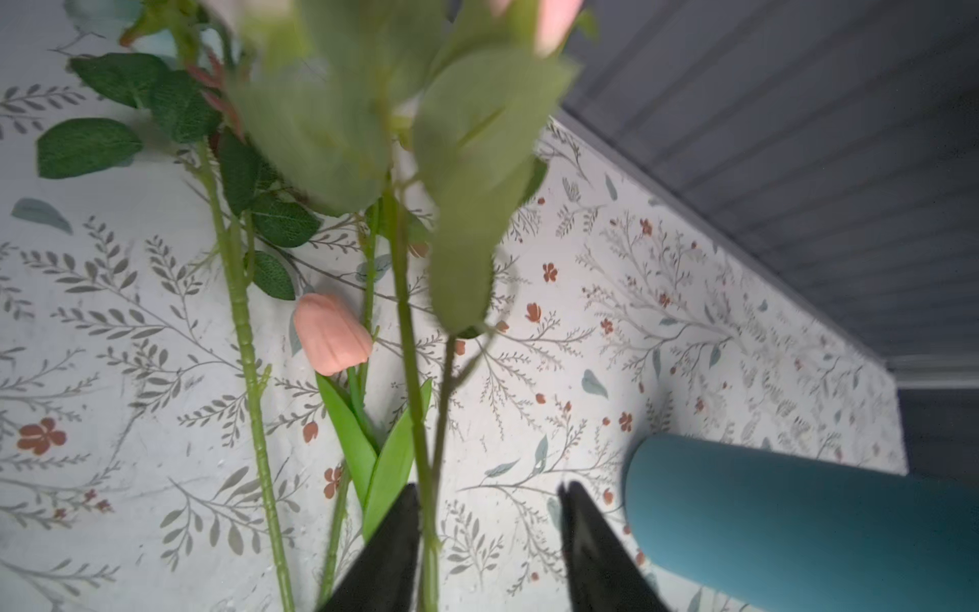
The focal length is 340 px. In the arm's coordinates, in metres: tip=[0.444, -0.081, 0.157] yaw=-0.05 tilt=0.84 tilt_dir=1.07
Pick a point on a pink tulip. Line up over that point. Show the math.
Pink tulip: pixel (334, 338)
Spot straight below the gripper: (392, 454)
Gap right in the image: about -0.039 m
Gap up in the image: about 0.058 m
Image right, in the arm's axes = (cos(yaw), sin(yaw)) = (cos(-0.05), sin(-0.05)) = (0.999, -0.050)
Image up, in the arm's axes = (-sin(yaw), cos(yaw)) = (0.050, 0.999)
Move = gap right * image right + gap up * image up = -0.039 * (0.999, -0.050) + 0.058 * (0.050, 0.999) = (-0.036, 0.060) m
Target = tip + move = (0.444, -0.081) + (-0.036, 0.060) = (0.408, -0.021) m
Distance to move = sqrt((-0.036)^2 + 0.060^2) = 0.070 m
Already lined up (within 0.02 m)? 0.070 >= 0.02, so no
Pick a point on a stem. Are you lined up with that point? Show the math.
Stem: pixel (229, 234)
Spot straight below the gripper: (392, 454)
Gap right in the image: about -0.098 m
Gap up in the image: about 0.111 m
Image right, in the arm's axes = (cos(yaw), sin(yaw)) = (cos(-0.05), sin(-0.05)) = (0.999, -0.050)
Image up, in the arm's axes = (-sin(yaw), cos(yaw)) = (0.050, 0.999)
Move = gap right * image right + gap up * image up = -0.098 * (0.999, -0.050) + 0.111 * (0.050, 0.999) = (-0.092, 0.116) m
Target = tip + move = (0.444, -0.081) + (-0.092, 0.116) = (0.352, 0.035) m
Distance to move = sqrt((-0.092)^2 + 0.116^2) = 0.148 m
Lined up (within 0.02 m)? 0.148 >= 0.02, so no
